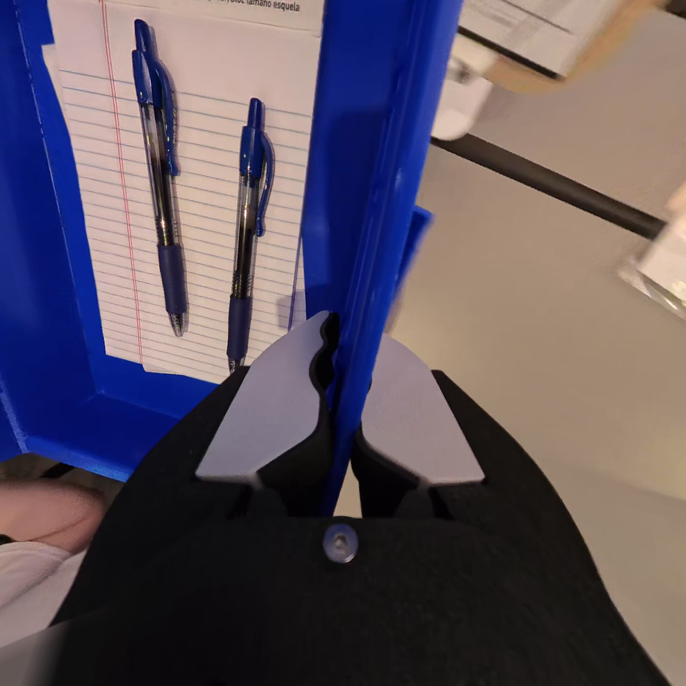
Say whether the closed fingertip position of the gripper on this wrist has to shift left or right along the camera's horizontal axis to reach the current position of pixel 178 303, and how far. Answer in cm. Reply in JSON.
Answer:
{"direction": "left", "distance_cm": 10.2}

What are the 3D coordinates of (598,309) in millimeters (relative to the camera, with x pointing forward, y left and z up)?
(343, -305, 40)

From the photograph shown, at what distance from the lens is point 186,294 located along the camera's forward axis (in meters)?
0.183

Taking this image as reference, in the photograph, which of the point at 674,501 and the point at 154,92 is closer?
the point at 154,92

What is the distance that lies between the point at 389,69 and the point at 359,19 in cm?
2.2

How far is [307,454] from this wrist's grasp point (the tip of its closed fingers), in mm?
84

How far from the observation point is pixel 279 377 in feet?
0.293

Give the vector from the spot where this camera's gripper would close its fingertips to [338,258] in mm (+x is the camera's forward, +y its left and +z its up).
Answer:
(12, 2, 35)

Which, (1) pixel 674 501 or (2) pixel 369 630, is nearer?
(2) pixel 369 630

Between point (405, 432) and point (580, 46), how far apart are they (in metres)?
0.258

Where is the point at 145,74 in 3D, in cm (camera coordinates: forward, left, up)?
(13.1, 9.0, 12.2)

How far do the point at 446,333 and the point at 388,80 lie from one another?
299mm

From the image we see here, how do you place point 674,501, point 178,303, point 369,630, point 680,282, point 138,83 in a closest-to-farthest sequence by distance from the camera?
point 369,630
point 138,83
point 178,303
point 680,282
point 674,501

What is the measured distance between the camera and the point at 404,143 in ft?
0.192

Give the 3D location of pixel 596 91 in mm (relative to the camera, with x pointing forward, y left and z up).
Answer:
(301, -265, 263)

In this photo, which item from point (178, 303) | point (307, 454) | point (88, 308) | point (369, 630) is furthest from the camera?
point (88, 308)

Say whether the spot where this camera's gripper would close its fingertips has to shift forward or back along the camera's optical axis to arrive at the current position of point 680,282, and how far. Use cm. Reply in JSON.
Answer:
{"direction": "forward", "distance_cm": 17.8}

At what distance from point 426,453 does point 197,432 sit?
5.6cm

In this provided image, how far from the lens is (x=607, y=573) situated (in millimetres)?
412

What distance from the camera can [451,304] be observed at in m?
0.369

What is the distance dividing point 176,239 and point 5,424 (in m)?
0.160

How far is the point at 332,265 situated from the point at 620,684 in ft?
0.503

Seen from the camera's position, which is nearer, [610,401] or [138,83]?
[138,83]

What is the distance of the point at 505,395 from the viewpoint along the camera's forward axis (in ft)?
1.255

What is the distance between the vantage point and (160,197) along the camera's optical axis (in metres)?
0.156

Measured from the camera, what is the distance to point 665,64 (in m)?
0.288

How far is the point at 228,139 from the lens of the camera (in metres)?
0.145
